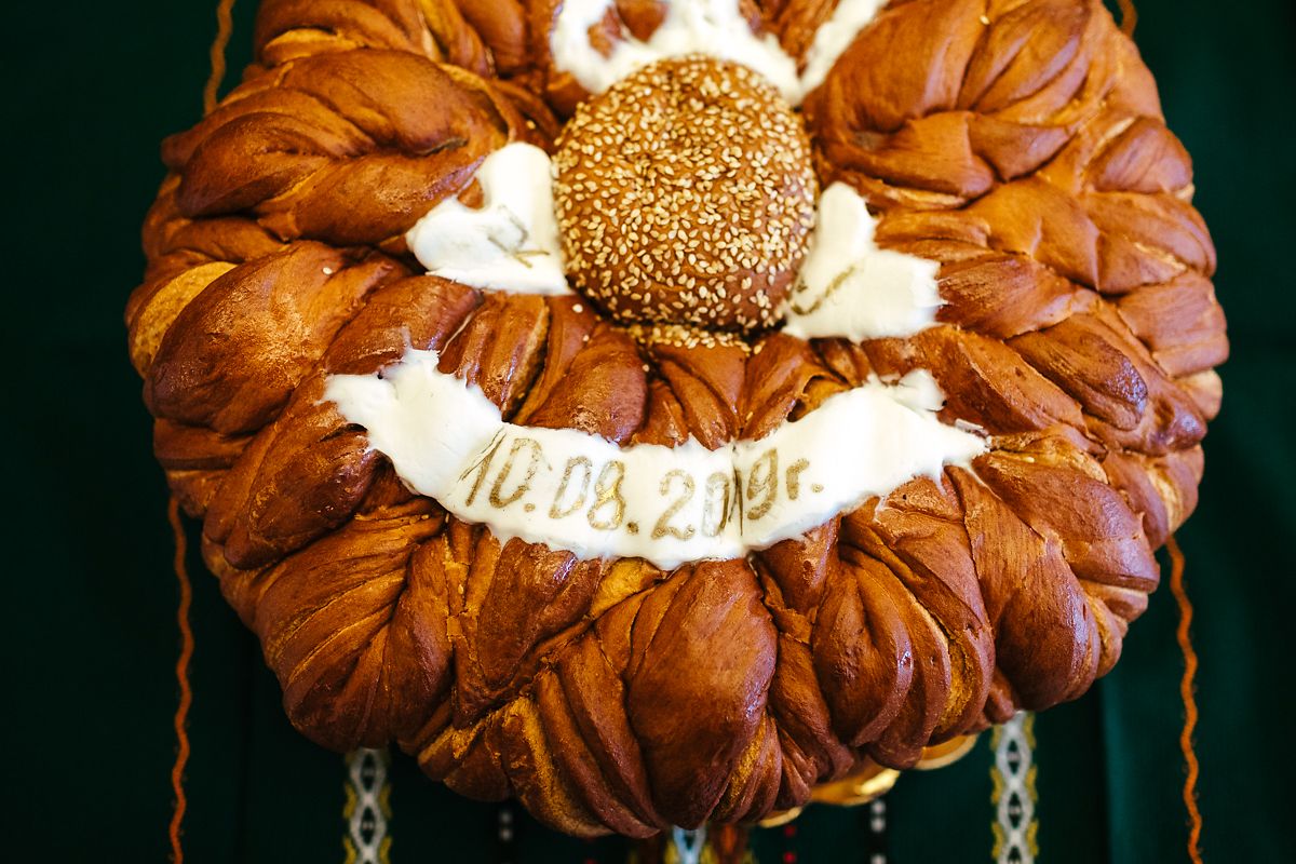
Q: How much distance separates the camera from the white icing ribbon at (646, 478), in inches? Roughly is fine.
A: It's roughly 19 inches from the lens.
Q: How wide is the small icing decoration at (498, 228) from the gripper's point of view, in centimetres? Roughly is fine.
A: Maybe 5 centimetres.
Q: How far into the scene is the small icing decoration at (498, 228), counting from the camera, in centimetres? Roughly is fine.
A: Depth: 51 centimetres.
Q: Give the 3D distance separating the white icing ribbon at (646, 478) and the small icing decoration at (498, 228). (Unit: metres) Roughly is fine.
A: It's about 0.10 metres.
